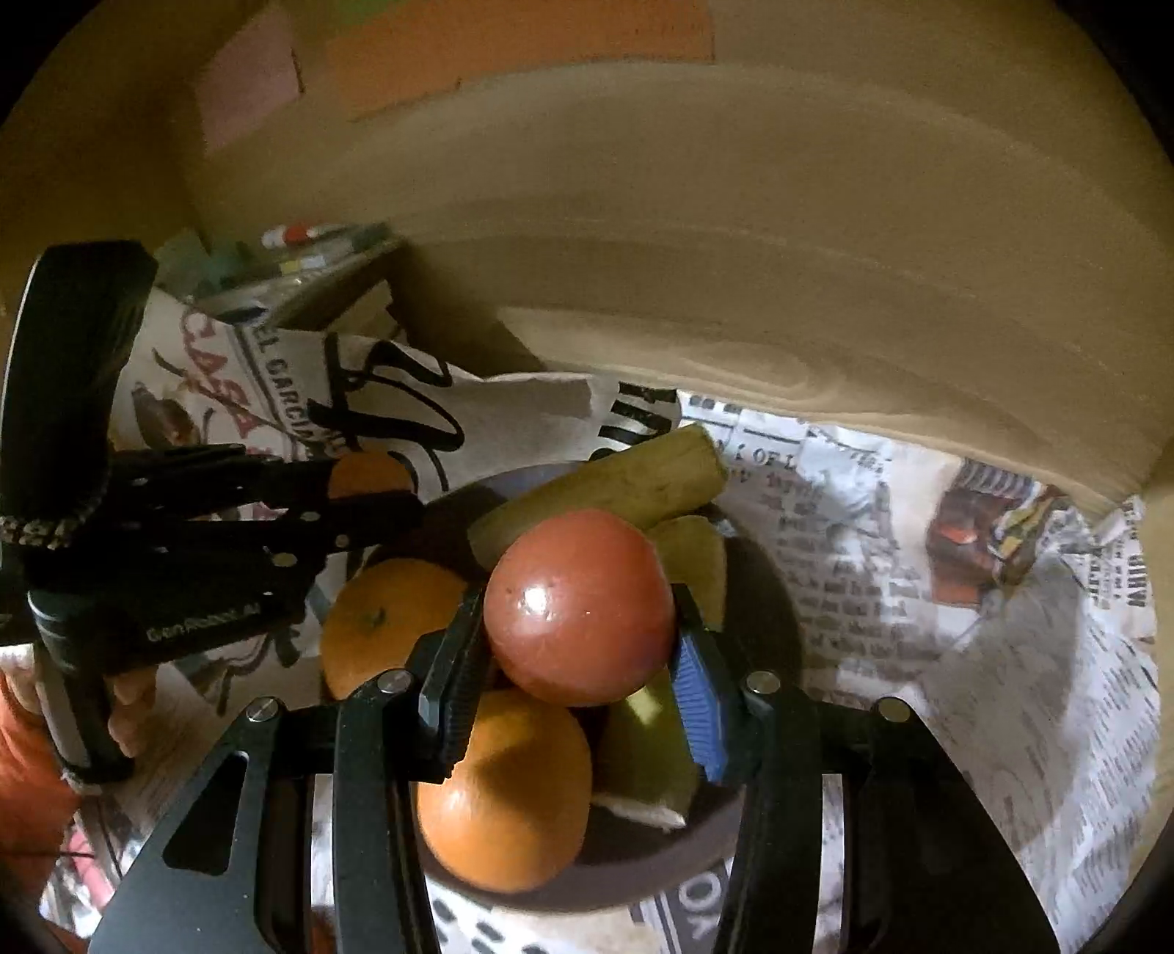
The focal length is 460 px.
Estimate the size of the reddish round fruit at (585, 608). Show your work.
True size ~ 4.2 cm
Edge pixels: (492, 645), (665, 577)
Size in pixels = sqrt((665 - 492)**2 + (645 - 577)**2) = 186 px
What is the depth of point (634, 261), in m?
0.199
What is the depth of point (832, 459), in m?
0.215
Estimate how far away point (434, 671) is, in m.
0.079
